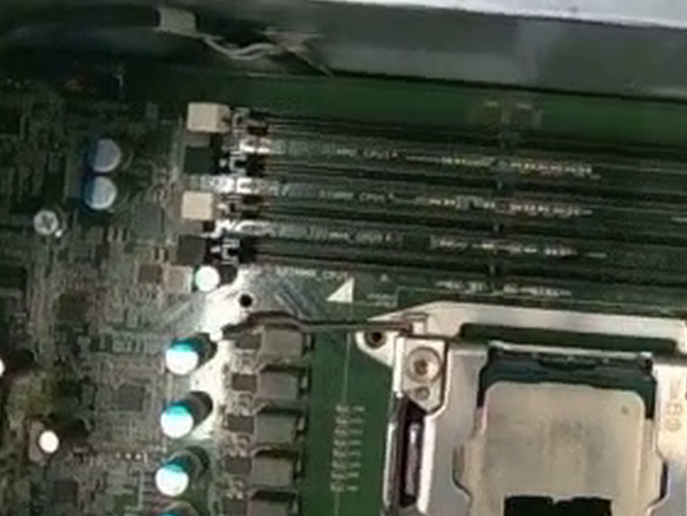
Distance (point [3, 211], point [306, 490]) (mm): 101
camera range to point [656, 287] (mm): 229
depth at point [370, 228] (mm): 239
point [345, 72] z distance from camera (mm): 234
depth of point [306, 490] (mm): 247
viewer distance to point [282, 502] (mm): 243
